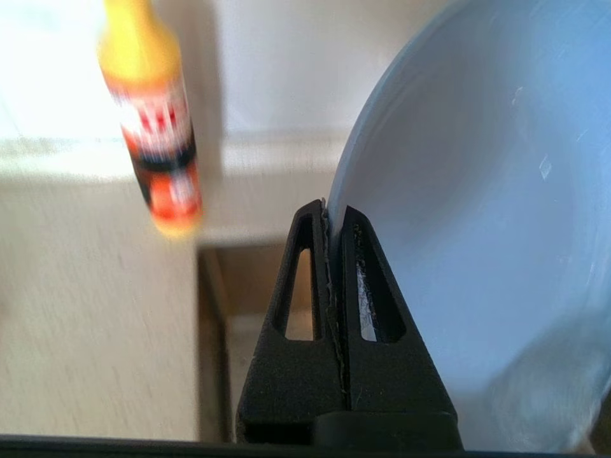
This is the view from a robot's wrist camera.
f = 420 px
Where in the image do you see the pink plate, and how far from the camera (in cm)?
Pink plate not found.

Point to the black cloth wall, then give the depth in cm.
Not visible.

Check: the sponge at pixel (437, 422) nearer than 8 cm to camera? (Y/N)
No sponge visible.

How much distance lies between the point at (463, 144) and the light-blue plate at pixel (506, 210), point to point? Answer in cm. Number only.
4.4

